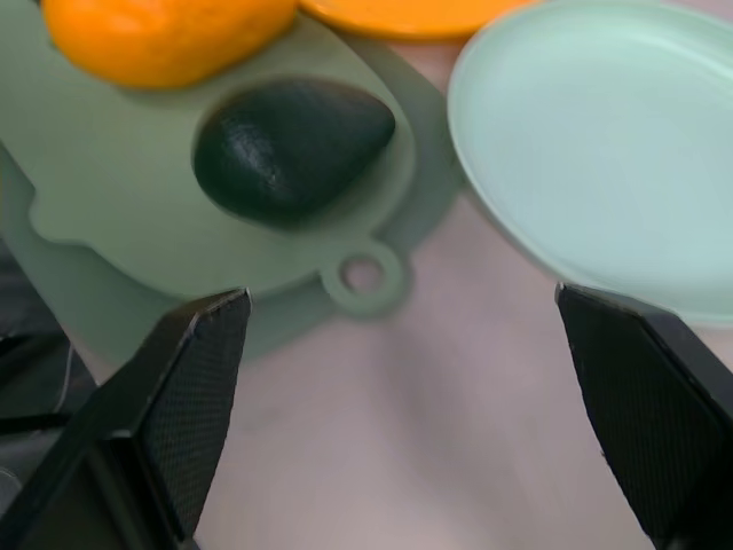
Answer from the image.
Teleop here, how wide is the avocado at pixel column 288, row 148 so I can set the jaws?
Answer:
56 millimeters.
What's the z-distance of the avocado at pixel column 288, row 148 from the camera?
Answer:
169 millimeters.
